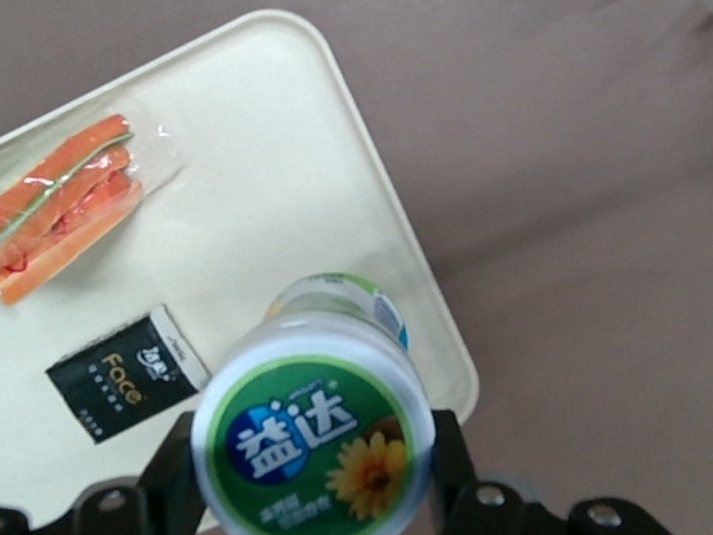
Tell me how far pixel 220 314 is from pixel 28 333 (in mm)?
118

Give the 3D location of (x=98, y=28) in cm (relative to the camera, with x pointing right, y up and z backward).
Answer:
(-14.1, 13.1, -32.7)

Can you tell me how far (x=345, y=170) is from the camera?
34.4cm

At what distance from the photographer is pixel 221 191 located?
0.349m

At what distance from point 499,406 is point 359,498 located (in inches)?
10.41

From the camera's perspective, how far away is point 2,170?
0.285 metres

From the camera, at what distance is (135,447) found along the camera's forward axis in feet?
1.294

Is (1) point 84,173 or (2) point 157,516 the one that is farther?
(1) point 84,173

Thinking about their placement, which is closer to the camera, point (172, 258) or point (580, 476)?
point (172, 258)

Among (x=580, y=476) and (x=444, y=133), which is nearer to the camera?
(x=444, y=133)

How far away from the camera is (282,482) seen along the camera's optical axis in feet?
0.446

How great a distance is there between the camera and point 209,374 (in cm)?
38.0

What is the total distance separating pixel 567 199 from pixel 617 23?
0.323 ft

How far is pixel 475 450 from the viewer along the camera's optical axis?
39.2 cm

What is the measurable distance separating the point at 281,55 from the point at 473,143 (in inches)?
4.57

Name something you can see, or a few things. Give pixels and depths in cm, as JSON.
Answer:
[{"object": "tray", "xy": [370, 207], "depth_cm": 34.9}]

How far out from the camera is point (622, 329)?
0.368 meters

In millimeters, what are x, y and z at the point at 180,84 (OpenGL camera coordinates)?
(-97, 101, -333)
